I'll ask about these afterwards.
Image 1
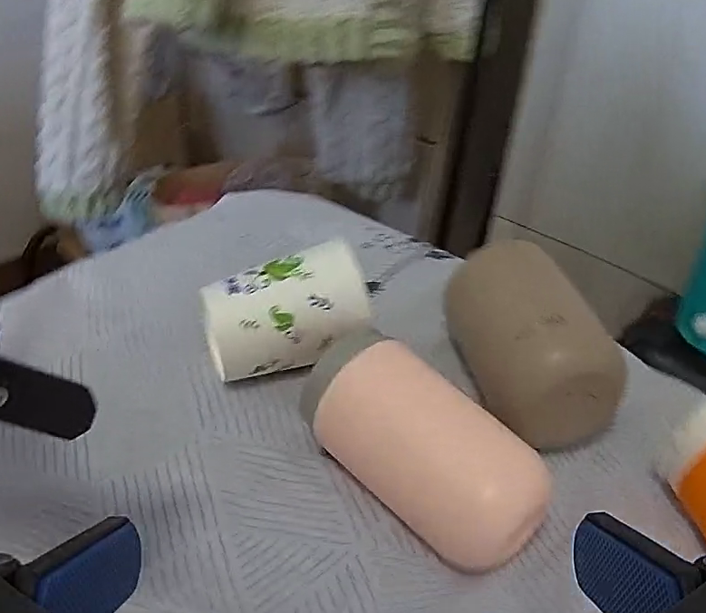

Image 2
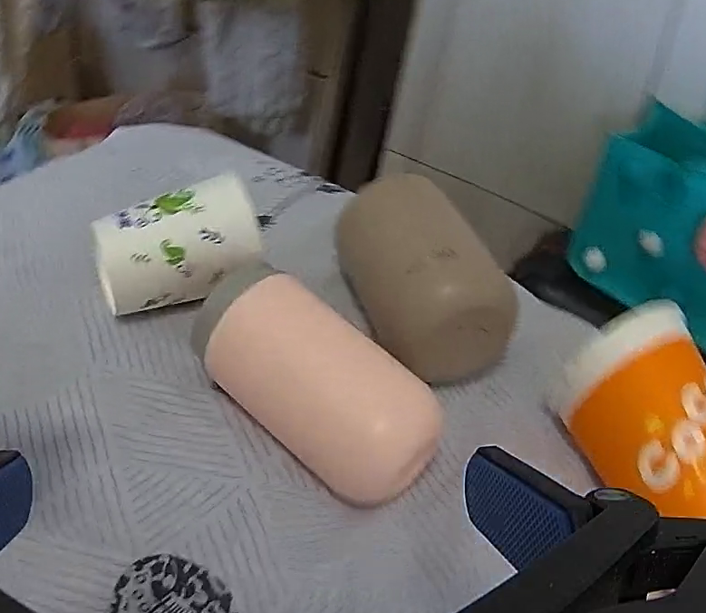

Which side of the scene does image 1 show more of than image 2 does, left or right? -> Left
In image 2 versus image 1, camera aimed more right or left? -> Right
